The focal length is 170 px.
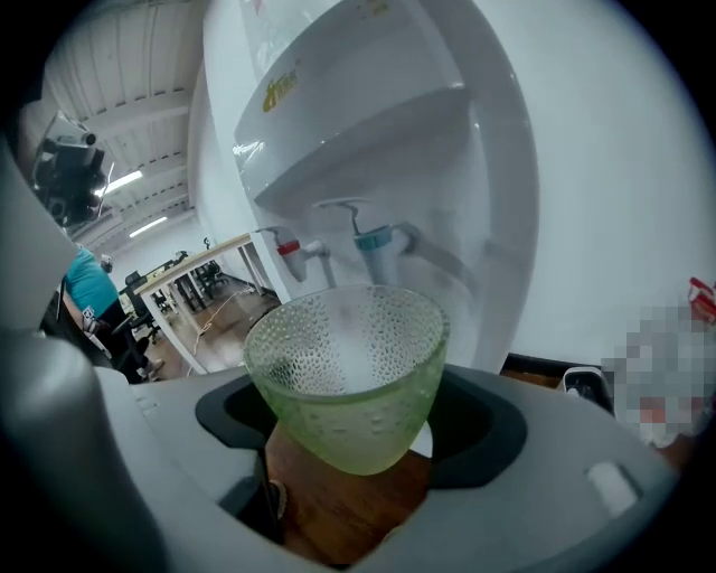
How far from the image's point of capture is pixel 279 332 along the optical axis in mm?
92

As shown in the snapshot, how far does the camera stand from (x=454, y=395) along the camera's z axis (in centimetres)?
5.6

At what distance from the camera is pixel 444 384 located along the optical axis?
0.062 meters

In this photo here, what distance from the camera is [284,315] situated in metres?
0.095

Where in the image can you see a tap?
(374, 241)

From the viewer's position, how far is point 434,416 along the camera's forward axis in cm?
6.6

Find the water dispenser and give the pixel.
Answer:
(369, 144)
